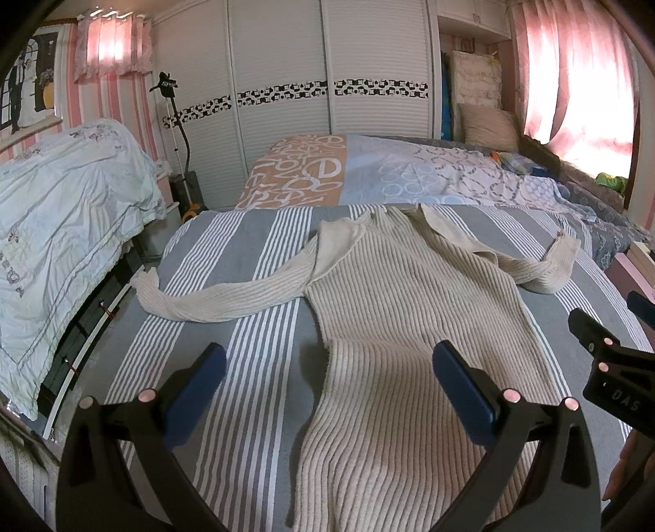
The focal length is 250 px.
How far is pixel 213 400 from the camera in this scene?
23.3 centimetres

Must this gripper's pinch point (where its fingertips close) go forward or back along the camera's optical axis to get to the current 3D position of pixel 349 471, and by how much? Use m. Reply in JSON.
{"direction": "forward", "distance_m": 0.034}

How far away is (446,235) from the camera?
42.3 cm

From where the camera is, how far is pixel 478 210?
56.0 centimetres

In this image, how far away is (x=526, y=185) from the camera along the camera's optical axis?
103.4cm

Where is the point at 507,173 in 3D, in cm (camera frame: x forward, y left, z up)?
(114.9, -107.8, 57.6)

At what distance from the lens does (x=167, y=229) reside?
198.0cm

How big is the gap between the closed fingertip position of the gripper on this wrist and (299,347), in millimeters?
177

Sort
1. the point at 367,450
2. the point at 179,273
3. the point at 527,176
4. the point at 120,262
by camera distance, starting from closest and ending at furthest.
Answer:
1. the point at 367,450
2. the point at 179,273
3. the point at 527,176
4. the point at 120,262

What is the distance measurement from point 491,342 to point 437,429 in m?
0.135

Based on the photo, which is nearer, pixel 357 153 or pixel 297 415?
pixel 297 415

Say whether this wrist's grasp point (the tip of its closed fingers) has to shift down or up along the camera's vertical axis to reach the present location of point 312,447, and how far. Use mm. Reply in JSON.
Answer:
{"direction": "down", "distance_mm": 125}

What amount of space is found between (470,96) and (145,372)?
117.58 inches

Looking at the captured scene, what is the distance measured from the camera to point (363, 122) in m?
2.080

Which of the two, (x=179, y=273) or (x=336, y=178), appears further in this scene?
(x=336, y=178)

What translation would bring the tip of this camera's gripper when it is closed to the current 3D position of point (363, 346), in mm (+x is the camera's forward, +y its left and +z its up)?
(113, -35, -42)

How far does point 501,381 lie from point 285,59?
2.657m

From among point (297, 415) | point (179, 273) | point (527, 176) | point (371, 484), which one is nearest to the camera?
point (371, 484)

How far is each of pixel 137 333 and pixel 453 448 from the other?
0.447m

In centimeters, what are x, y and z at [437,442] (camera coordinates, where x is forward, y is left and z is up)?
(17.7, -10.1, -16.0)

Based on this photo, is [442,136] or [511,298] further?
[442,136]

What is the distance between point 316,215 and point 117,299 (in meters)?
1.781

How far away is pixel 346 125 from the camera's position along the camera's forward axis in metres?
2.110

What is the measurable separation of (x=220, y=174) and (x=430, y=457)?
286.4cm

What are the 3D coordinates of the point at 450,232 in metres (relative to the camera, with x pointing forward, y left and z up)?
(0.438, -0.235, 0.071)

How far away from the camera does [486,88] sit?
1.671m

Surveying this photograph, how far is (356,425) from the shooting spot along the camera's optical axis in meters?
0.202
